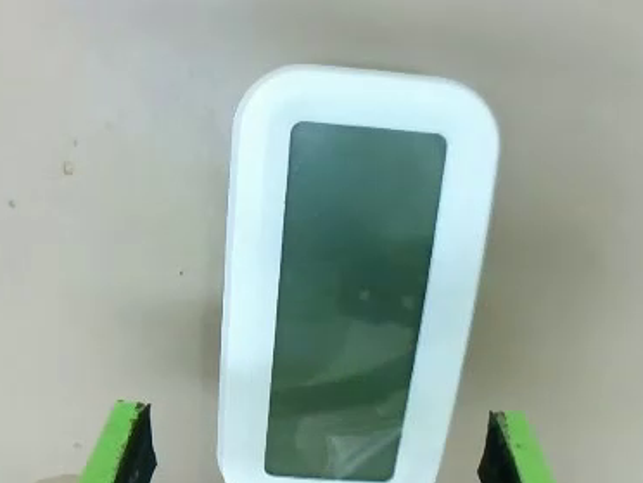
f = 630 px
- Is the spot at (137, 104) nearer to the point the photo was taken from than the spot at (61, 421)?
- Yes
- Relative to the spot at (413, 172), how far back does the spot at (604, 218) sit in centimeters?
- 4.9 cm
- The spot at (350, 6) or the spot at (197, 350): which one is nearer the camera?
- The spot at (350, 6)
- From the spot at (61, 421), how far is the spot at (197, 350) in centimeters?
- 7.0 cm
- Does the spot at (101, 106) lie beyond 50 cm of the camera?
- No
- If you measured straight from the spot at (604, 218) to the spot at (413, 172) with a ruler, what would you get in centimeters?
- 9.4 cm
